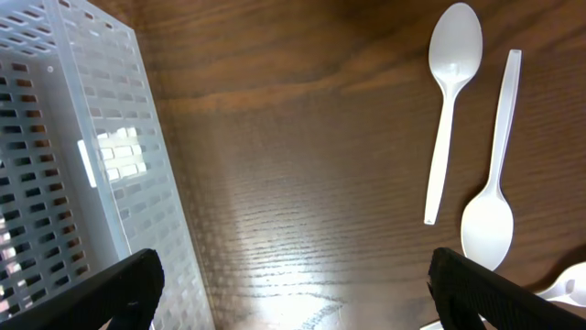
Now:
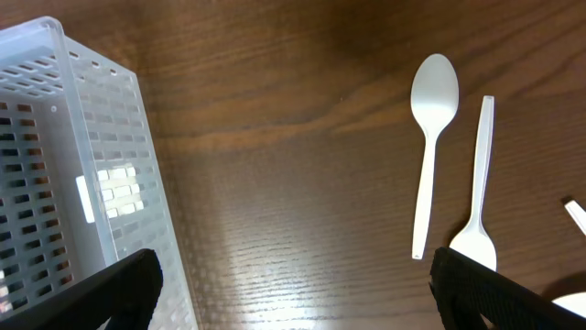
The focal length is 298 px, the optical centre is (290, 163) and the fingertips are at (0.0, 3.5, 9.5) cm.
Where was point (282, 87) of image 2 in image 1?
[289, 43]
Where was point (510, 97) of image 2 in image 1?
[540, 51]
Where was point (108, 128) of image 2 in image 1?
[106, 85]
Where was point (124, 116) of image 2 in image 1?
[123, 74]
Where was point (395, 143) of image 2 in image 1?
[410, 103]
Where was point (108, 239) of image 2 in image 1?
[109, 199]
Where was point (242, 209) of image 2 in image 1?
[248, 173]
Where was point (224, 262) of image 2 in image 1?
[231, 227]
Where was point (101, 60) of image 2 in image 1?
[95, 11]
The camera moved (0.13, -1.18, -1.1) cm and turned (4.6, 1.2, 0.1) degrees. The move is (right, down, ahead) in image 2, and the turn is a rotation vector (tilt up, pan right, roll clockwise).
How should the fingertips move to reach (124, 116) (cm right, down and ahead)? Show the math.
In image 1: (123, 74)
Lens distortion: small
Corrected for the turn = (123, 74) rotated by (-4.6, -1.2, -0.1) degrees = (118, 99)
Disparity in y = 99 − 116 = -17 px
Pixels from centre = 99 − 163 = -64 px
Depth = (focal length × move down − pixels from centre × move ahead) / disparity = (298 × (-1.18) − (-64) × (-1.1)) / (-17) = (-351.64 − 70.4) / (-17) = -422.04 / (-17) = 24.8 cm
Right of the camera = (x − centre x) × depth / focal length = (124 − 290) × 24.8 / 298 = -13.8 cm
Down from the camera = (y − centre y) × depth / focal length = (116 − 163) × 24.8 / 298 = -3.9 cm
Offset = (right, down, depth) − fingertips = (-13.8, -3.9, 24.8) − (0.0, 3.5, 9.5) = (-13.8, -7.4, 15.3) cm
Would closing now pinch that exact spot? no
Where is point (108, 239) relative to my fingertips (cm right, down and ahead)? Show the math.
In image 1: (109, 199)
Lens distortion: small, but the parallax is too slight for a reliable depth
Estimated depth ≈ 18.4 cm
Right of the camera = (x − centre x) × depth / focal length = (108 − 290) × 18.4 / 298 = -11.2 cm
Down from the camera = (y − centre y) × depth / focal length = (239 − 163) × 18.4 / 298 = 4.7 cm
Offset = (right, down, depth) − fingertips = (-11.2, 4.7, 18.4) − (0.0, 3.5, 9.5) = (-11.2, 1.2, 8.9) cm
Would closing now pinch that exact spot? no
